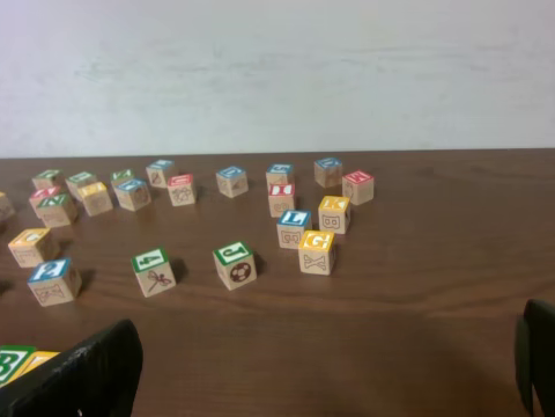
How distant is the block at pixel (x=234, y=261) from the gripper fingertips?
a) 84 cm
b) 47 cm
c) 26 cm
d) 150 cm
c)
